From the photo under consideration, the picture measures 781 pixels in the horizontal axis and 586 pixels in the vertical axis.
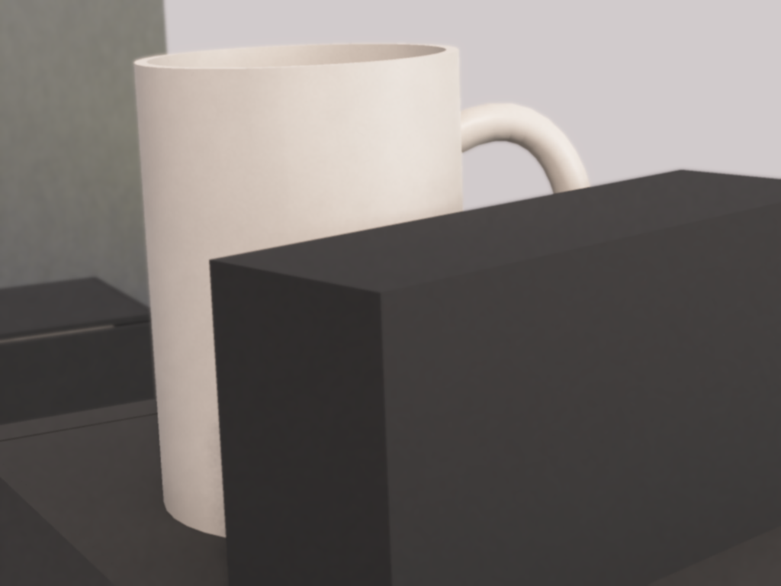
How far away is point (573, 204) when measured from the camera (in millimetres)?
397

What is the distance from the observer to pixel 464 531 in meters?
0.330

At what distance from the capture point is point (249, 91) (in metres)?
0.385

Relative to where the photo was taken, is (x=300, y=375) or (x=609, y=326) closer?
(x=300, y=375)

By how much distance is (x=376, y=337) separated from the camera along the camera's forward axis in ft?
1.016

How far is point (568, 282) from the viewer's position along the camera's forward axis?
0.342 metres

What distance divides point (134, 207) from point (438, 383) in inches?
191.71

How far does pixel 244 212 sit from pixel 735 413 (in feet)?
0.403

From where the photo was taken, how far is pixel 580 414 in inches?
13.77

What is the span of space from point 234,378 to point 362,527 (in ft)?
0.147

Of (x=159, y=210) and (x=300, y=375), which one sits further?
(x=159, y=210)

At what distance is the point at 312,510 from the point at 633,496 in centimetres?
7.6

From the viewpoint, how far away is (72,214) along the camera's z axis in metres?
4.761

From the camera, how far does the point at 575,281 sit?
0.343m

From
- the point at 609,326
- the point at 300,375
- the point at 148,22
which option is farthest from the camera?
the point at 148,22

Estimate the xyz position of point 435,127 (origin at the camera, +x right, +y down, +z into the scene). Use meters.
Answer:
(0.011, -0.040, 0.404)

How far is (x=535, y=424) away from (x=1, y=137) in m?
4.215

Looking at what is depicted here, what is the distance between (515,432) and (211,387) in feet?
0.319

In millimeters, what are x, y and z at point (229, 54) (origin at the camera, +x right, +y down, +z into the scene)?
(-43, -64, 454)

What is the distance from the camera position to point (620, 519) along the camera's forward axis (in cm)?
36.3

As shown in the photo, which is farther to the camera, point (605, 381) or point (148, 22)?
point (148, 22)

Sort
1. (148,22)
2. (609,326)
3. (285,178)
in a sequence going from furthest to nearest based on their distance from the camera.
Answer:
(148,22)
(285,178)
(609,326)

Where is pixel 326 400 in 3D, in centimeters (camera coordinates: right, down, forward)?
(-1.2, 2.1, 32.4)
